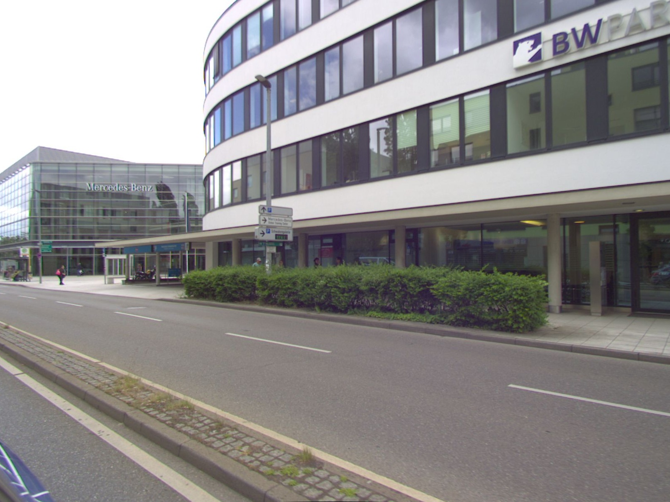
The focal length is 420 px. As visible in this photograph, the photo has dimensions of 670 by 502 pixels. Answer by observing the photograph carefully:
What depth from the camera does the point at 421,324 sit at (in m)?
10.6

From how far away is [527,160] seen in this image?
12447mm

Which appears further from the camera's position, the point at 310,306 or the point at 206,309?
the point at 206,309

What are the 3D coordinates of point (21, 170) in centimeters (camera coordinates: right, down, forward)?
(-5629, -1402, 7540)

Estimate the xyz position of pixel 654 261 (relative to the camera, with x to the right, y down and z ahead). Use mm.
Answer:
(9000, 278, 11721)

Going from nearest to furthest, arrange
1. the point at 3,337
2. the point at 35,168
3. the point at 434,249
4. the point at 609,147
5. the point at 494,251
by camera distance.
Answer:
the point at 3,337 → the point at 609,147 → the point at 434,249 → the point at 494,251 → the point at 35,168

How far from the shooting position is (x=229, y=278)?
1589 cm

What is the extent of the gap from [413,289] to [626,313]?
670 cm

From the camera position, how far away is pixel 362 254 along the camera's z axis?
49.5 metres

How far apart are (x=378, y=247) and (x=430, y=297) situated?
39400mm

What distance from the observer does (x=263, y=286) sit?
14396 millimetres

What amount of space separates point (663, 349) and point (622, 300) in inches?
193

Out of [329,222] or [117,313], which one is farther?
[329,222]

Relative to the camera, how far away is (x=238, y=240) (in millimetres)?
19834

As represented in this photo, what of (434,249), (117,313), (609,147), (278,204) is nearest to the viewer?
(609,147)

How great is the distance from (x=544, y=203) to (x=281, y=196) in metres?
12.6

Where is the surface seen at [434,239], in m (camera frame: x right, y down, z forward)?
(4.23, -0.49, 17.61)

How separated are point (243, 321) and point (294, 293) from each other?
1883 millimetres

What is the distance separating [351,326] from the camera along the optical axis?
11.3m

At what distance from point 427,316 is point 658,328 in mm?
6591

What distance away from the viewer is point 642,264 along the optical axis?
38.8 feet

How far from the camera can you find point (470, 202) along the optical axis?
13525 mm

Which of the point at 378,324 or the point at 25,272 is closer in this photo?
the point at 378,324
